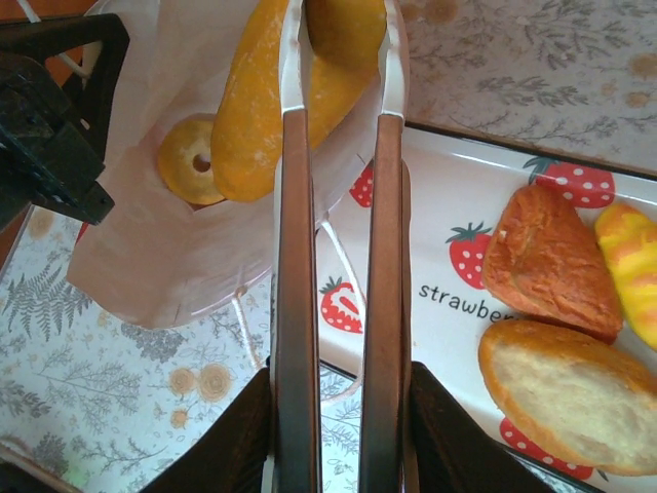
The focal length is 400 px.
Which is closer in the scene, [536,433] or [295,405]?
[295,405]

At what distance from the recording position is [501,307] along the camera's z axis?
364 mm

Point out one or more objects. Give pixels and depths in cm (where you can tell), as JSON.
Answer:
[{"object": "long yellow loaf", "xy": [246, 114], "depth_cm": 19.8}, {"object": "dark croissant", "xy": [548, 262], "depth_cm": 31.9}, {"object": "flat white strawberry-print tray", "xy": [452, 205], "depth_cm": 40.1}, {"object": "oval loaf", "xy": [565, 395], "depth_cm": 28.1}, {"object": "ring-shaped bun", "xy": [191, 159]}, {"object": "orange roll", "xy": [345, 31], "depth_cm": 14.1}]

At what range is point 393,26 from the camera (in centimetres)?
12.2

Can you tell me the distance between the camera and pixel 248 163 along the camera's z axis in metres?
0.22

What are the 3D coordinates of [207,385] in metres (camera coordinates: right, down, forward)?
(-0.132, 0.146, 0.429)

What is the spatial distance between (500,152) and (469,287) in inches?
5.44

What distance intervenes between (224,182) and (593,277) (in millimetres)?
287

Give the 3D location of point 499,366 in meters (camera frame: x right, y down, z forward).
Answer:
(0.135, 0.092, 0.317)

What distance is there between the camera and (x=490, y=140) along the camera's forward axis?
407 mm

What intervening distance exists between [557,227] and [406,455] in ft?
1.03

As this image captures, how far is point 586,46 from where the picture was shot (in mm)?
407

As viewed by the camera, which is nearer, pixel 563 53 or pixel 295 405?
pixel 295 405

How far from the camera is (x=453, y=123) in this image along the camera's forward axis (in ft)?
1.40

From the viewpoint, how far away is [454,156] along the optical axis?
0.41 m

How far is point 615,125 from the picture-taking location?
1.243 ft

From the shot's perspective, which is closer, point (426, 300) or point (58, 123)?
point (58, 123)

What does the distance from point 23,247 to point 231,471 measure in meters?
0.66
